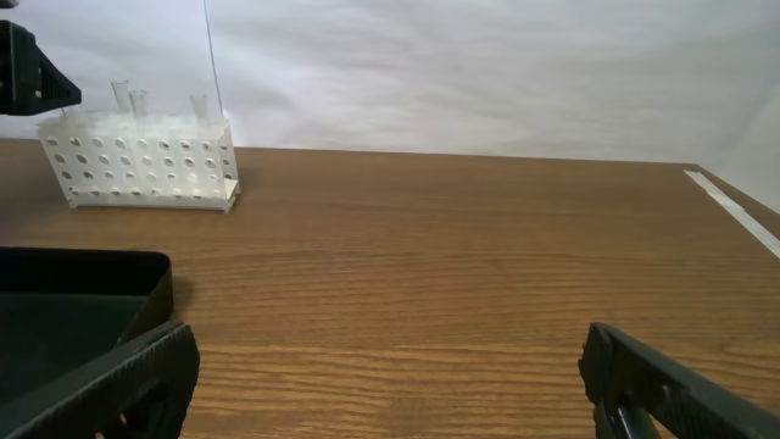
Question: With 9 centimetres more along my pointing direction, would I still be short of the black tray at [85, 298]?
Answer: yes

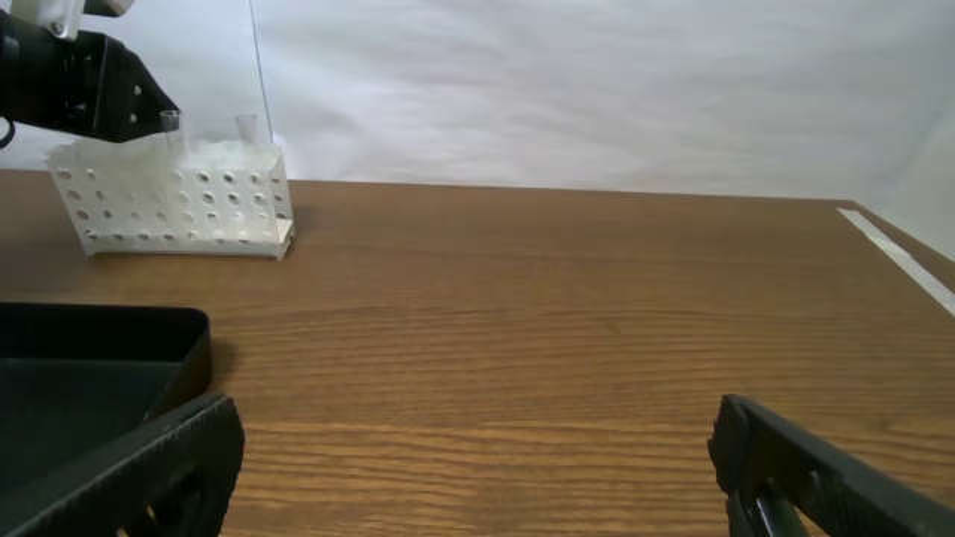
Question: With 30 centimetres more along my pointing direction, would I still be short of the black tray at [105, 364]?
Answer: no

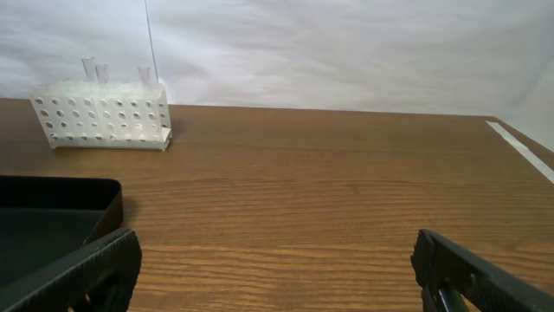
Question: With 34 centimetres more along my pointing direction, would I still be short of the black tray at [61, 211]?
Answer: no

